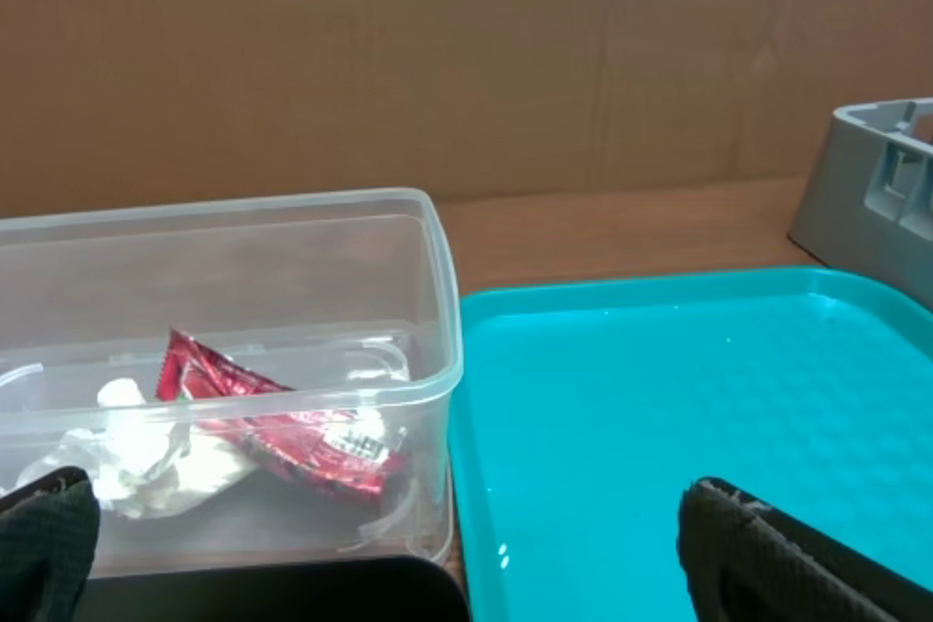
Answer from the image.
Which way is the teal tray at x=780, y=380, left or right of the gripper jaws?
Pretty sure it's right.
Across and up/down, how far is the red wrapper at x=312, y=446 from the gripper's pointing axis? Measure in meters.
It's 0.031 meters to the left and 0.090 meters down.
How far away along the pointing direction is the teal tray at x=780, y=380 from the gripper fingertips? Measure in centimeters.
22.1 centimeters in the pointing direction.
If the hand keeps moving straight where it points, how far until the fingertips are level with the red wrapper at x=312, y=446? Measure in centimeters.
That'd be 11.7 centimeters.
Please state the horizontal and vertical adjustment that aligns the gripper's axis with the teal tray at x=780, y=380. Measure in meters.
The sideways and vertical offset from the gripper's axis to the teal tray at x=780, y=380 is 0.224 meters to the right and 0.131 meters down.
